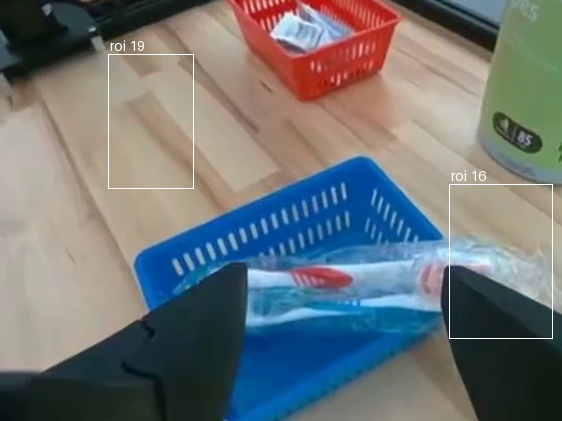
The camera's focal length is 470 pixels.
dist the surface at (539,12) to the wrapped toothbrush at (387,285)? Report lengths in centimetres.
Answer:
As the crow flies, the surface at (539,12) to the wrapped toothbrush at (387,285) is 18.8 cm.
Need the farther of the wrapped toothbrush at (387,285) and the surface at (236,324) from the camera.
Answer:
Comparing the surface at (236,324) and the wrapped toothbrush at (387,285), the more distant object is the wrapped toothbrush at (387,285).
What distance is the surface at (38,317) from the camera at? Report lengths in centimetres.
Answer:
The camera is separated from the surface at (38,317) by 31.6 cm.
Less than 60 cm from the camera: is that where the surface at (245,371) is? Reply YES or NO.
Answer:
YES
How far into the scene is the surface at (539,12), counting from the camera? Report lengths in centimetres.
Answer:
From the look of it, the surface at (539,12) is 26.2 cm from the camera.
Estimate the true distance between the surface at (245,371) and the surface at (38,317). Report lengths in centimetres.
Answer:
distance from the surface at (245,371) to the surface at (38,317) is roughly 14.6 cm
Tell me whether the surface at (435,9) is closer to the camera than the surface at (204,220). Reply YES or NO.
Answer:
NO
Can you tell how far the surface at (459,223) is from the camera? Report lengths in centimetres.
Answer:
The distance from the camera to the surface at (459,223) is 32.2 cm.
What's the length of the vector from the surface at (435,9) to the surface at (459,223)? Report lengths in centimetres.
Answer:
Taking depth into account, the surface at (435,9) and the surface at (459,223) are 28.4 cm apart.
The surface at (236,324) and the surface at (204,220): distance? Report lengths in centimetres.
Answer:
Going straight from the surface at (236,324) to the surface at (204,220) covers 26.3 cm.
